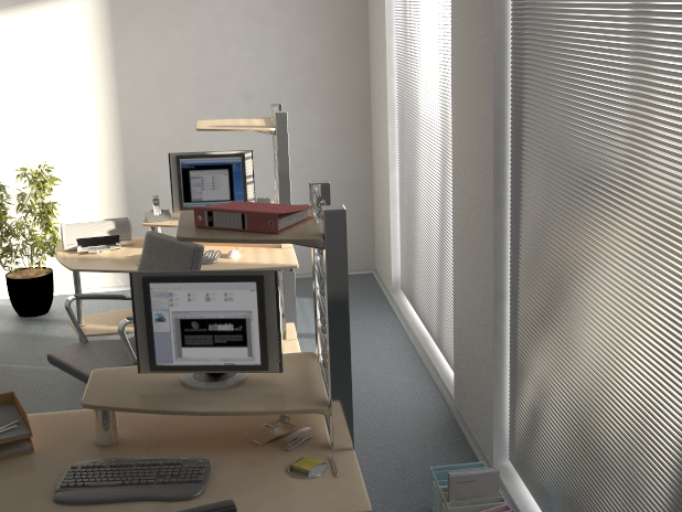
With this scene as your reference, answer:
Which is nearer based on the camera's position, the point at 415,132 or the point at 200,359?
the point at 200,359

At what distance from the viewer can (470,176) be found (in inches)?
184

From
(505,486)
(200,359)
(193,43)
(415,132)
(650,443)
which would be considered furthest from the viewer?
(193,43)

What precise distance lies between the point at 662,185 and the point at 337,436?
136cm

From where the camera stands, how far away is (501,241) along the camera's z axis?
4.35 meters

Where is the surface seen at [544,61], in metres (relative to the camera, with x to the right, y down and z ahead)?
(0.78, -0.75, 3.70)

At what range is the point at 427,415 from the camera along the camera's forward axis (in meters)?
5.33

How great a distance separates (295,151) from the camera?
7768 mm

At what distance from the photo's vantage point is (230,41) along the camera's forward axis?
7494mm

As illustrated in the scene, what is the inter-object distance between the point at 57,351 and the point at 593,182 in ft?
9.54

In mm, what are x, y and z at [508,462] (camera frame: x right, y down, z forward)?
(794, 980, 4641)

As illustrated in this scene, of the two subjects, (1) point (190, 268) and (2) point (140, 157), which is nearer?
(1) point (190, 268)

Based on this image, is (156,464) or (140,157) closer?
(156,464)

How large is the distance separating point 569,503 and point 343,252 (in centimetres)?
144

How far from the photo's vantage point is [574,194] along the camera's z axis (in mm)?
3468

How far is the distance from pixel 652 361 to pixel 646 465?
346mm

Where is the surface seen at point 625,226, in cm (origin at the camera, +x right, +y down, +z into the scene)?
(89, -9, 304)

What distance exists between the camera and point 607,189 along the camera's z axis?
10.3 feet

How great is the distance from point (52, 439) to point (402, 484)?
1742 mm

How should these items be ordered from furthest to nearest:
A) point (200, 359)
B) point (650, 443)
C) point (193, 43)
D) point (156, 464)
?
1. point (193, 43)
2. point (200, 359)
3. point (156, 464)
4. point (650, 443)

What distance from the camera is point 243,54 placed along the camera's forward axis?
24.7 ft

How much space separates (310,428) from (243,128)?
281 cm

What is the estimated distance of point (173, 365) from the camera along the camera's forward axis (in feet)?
11.5
